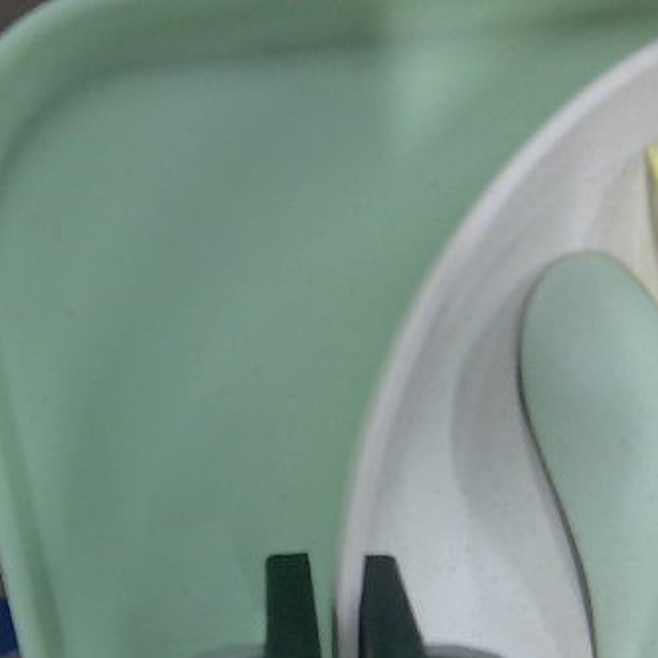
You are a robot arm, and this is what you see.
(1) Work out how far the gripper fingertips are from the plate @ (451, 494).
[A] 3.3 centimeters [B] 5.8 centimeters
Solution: A
